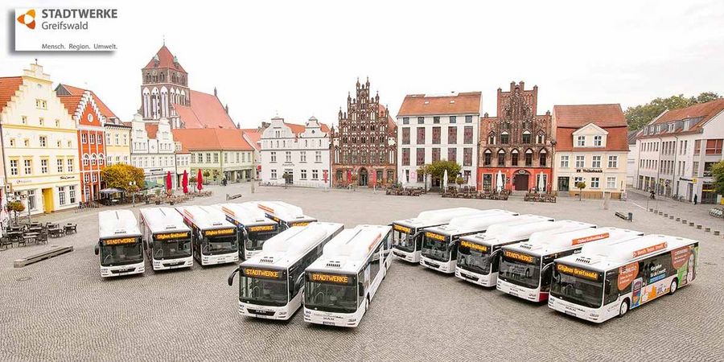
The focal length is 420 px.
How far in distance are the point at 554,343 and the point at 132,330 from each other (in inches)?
516

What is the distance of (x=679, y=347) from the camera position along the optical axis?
1241 cm

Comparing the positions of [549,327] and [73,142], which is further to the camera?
[73,142]

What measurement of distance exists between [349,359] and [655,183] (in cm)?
6208

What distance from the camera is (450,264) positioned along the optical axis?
750 inches

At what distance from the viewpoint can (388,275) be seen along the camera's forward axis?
1955cm

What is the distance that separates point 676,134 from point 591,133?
1122cm

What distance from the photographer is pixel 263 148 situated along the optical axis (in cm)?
6712

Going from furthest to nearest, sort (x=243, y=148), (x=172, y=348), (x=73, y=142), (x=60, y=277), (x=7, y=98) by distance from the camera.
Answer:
(x=243, y=148) → (x=73, y=142) → (x=7, y=98) → (x=60, y=277) → (x=172, y=348)

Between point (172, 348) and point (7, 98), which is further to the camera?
point (7, 98)

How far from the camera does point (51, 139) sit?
127ft

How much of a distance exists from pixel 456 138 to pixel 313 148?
21341 mm

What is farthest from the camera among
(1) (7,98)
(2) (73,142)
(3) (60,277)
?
(2) (73,142)

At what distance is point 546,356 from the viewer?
11.9 meters

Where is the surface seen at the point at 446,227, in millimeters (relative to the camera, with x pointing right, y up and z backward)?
(4071, -2240, -20562)

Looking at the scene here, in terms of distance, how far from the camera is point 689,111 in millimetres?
54000

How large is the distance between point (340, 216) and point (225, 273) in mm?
15757

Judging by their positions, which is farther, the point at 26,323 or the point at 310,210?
the point at 310,210

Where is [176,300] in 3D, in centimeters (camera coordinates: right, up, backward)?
(-706, -455, -1616)

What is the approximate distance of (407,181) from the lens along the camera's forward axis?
2333 inches

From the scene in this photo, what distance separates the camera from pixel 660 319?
47.7ft

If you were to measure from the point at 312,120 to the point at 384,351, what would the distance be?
5415 centimetres

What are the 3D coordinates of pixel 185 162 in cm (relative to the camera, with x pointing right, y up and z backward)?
(-2617, 268, -6294)
